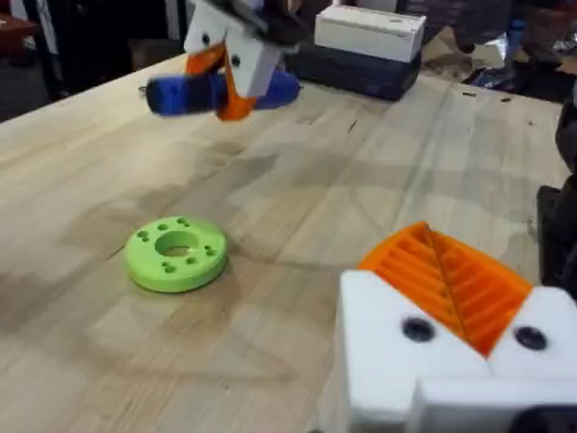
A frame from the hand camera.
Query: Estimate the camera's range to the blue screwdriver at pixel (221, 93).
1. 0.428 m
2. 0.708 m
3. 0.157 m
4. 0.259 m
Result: 1.
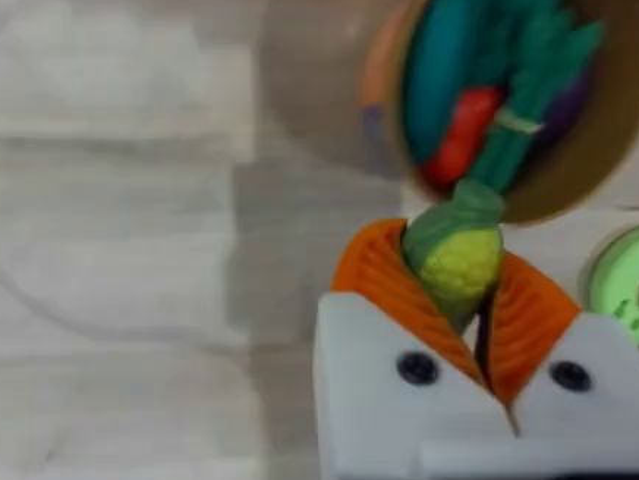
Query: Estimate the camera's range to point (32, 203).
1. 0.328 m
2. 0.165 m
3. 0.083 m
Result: 1.
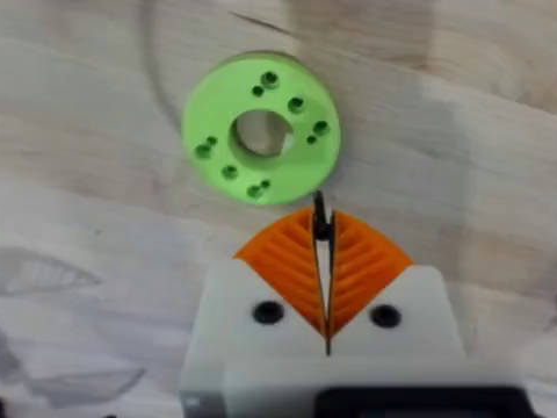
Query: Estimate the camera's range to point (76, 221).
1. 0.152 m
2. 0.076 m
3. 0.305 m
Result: 3.
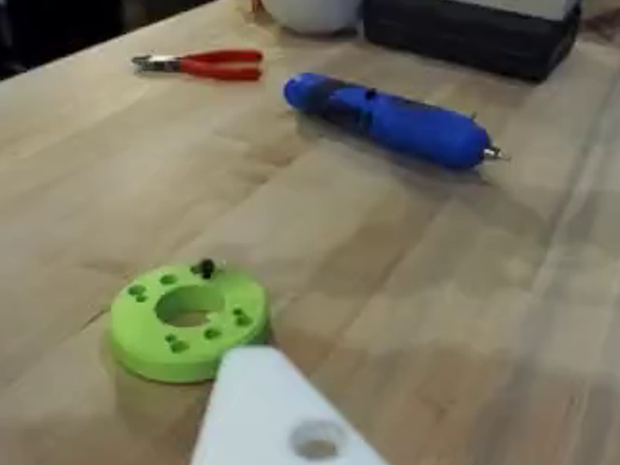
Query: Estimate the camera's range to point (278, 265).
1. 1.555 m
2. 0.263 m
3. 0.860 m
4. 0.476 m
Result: 4.
